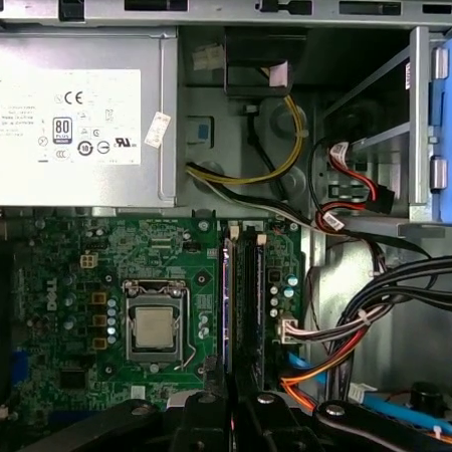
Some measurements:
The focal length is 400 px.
(1) Is the breadth of the CPU socket seen at x=157, y=315 smaller than 11 cm? Write 1 for yes and 0 for no.
Solution: 1
(2) If I'm looking through this camera, how far away is the CPU socket seen at x=157, y=315?
Solution: 31.6 cm
(3) What size is the CPU socket seen at x=157, y=315 along its longest edge?
Solution: 6.6 cm
